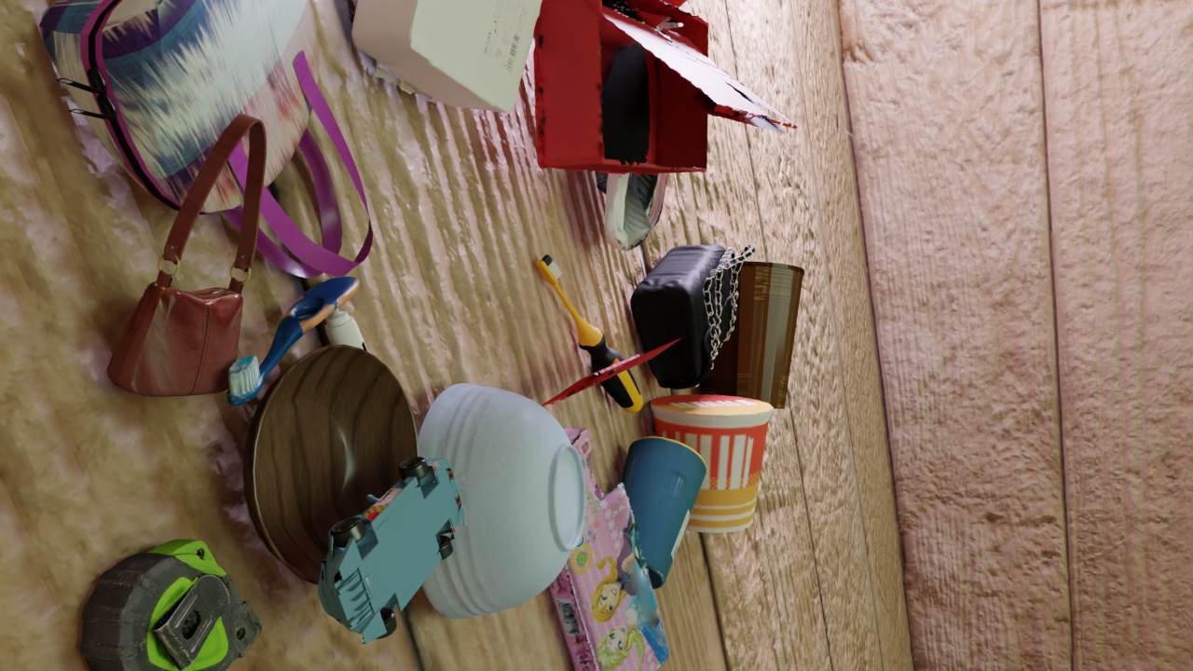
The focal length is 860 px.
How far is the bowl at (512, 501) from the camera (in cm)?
54.3
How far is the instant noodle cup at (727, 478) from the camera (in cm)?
88.6
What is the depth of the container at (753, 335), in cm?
103.7
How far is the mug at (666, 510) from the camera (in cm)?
78.3
